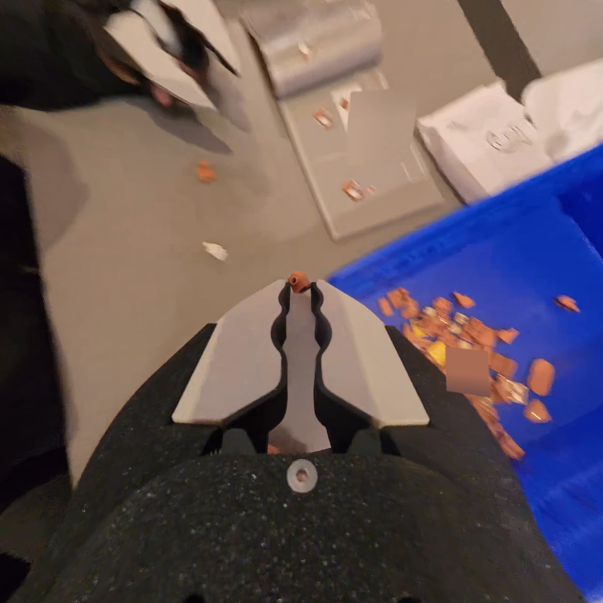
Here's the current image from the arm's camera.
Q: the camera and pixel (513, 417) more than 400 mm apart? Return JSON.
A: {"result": false}
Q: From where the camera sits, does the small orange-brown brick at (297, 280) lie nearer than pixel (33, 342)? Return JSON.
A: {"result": true}
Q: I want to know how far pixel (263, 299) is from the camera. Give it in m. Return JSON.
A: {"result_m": 0.108}
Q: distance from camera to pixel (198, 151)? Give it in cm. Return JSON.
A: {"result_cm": 29.9}
